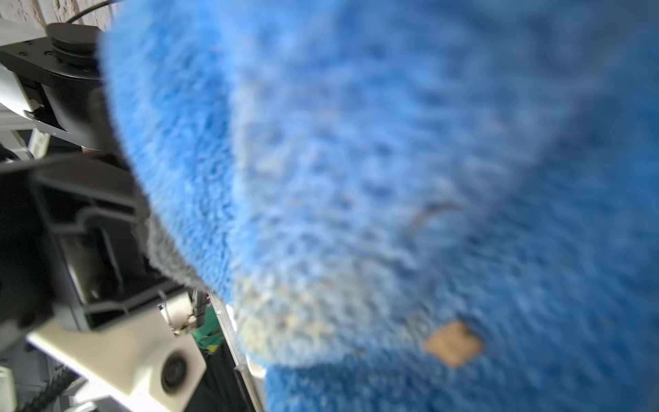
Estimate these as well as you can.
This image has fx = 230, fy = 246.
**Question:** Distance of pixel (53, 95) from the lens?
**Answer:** 190 mm

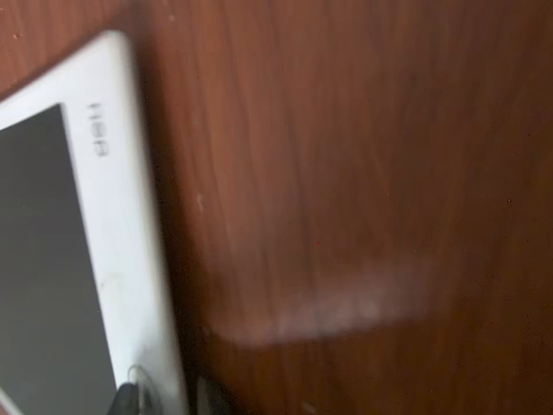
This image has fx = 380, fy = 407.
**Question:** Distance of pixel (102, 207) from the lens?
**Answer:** 88 mm

